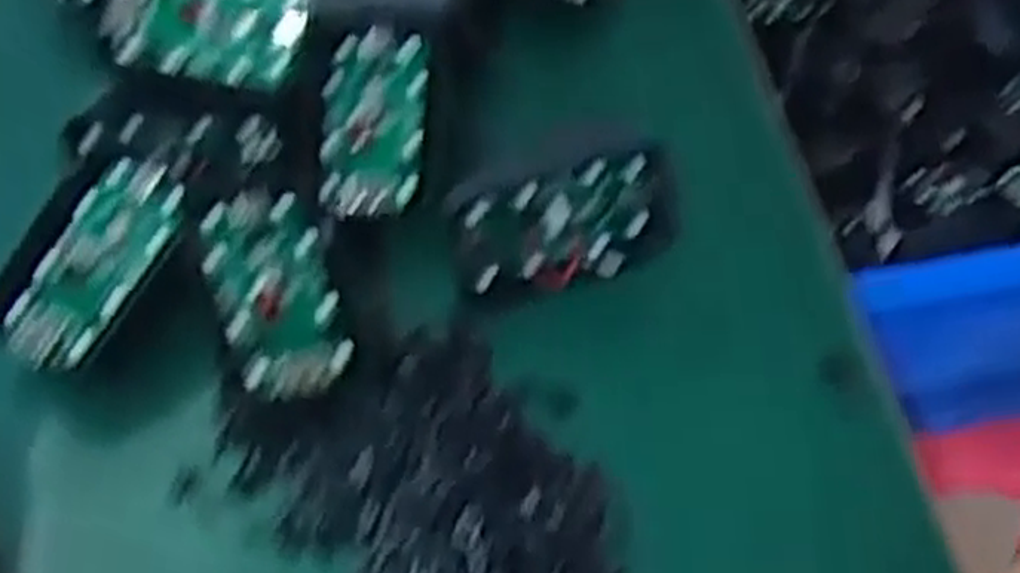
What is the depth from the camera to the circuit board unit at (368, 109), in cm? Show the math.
Edges: (381, 23), (365, 217)
Physical span parallel to the image plane ≈ 6.4 cm
Span in the image = √((381 − 365)² + (217 − 23)²) = 195 px
Focal length ≈ 1160 px
Depth = focal length × physical span ÷ span in the image = 1160 × 6.4 ÷ 195 = 38.1 cm
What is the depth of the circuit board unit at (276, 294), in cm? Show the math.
Edges: (242, 190), (302, 398)
Physical span parallel to the image plane ≈ 6.2 cm
Span in the image = √((302 − 242)² + (398 − 190)²) = 216 px
Depth = focal length × physical span ÷ span in the image = 1160 × 6.2 ÷ 216 = 33.3 cm
